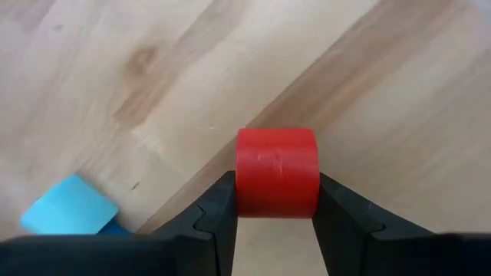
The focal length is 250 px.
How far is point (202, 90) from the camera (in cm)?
11.0
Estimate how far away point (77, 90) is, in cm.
11.1
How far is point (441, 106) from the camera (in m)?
0.11
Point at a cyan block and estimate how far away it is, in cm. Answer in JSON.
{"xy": [69, 215], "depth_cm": 11.4}
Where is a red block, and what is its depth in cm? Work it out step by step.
Pixel: (276, 173)
Endpoints: (277, 129), (277, 217)
Span in pixels = 217 - 129 = 88 px
True span ~ 3.4 cm
Distance = focal length * true span / span in pixels = 250 * 3.4 / 88 = 9.7 cm
